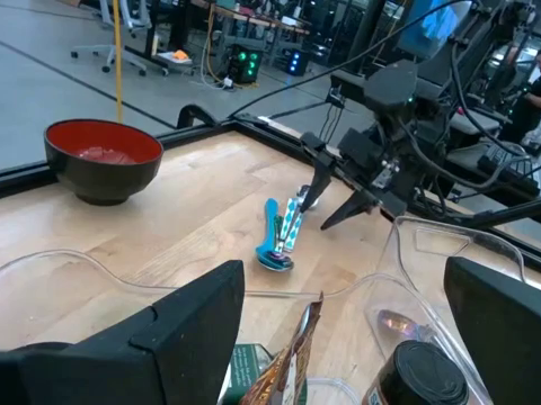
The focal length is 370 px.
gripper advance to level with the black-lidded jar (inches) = 2
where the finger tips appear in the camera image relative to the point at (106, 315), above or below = above
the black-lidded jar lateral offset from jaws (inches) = right: 2
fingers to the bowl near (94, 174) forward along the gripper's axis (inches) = 10
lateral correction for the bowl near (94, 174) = left
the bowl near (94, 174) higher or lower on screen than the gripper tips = higher
